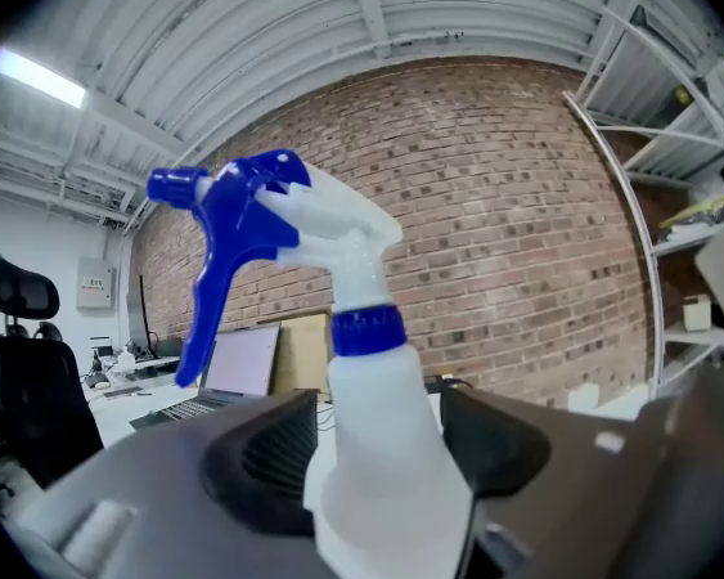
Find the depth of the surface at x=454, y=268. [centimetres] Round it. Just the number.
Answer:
65
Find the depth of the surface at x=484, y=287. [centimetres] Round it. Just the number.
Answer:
62
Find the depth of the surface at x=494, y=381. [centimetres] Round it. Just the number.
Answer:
57
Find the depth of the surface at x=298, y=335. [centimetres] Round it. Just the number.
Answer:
55
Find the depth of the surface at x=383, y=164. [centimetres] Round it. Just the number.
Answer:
76
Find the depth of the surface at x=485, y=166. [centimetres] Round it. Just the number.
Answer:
64
